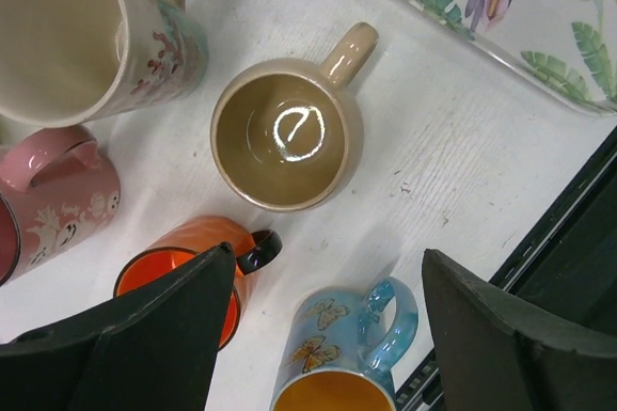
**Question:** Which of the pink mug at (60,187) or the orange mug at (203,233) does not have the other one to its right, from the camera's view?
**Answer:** the orange mug

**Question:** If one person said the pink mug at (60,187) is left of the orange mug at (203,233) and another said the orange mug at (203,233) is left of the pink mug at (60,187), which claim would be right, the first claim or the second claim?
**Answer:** the first claim

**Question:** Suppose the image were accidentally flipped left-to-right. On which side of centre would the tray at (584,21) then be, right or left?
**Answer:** left

